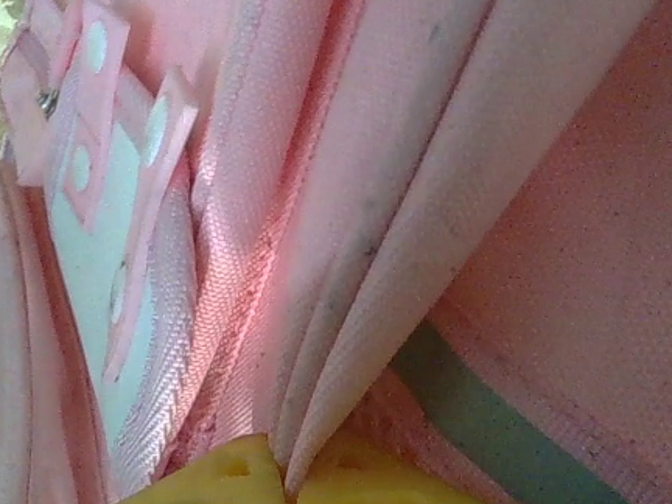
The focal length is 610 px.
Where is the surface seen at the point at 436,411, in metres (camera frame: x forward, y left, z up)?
(0.088, -0.014, -0.023)

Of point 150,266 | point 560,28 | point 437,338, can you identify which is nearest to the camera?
point 560,28

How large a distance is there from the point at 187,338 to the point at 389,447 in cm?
4.1

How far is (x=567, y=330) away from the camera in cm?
7.9

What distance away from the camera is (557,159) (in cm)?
7.8

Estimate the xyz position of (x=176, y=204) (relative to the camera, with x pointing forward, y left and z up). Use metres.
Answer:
(0.117, 0.031, 0.009)

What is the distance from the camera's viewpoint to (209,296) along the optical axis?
10.5 cm

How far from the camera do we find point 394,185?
0.260 feet

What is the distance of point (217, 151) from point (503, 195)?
52 millimetres

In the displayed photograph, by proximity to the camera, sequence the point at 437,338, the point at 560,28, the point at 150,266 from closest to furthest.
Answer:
the point at 560,28, the point at 437,338, the point at 150,266

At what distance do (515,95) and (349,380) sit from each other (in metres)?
0.039

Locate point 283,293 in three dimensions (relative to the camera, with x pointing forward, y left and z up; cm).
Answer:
(9.7, 0.8, -0.7)

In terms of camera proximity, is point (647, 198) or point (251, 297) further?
point (251, 297)

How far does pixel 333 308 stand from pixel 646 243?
0.127 ft

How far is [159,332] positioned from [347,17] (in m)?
0.065

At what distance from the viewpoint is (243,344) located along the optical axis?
0.106m

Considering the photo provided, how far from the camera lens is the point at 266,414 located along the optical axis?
0.312ft

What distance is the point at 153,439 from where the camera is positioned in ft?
0.362

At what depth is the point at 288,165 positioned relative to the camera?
0.325ft

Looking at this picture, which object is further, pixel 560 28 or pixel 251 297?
pixel 251 297

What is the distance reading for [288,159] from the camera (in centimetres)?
9.9

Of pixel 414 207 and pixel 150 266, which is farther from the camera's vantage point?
pixel 150 266
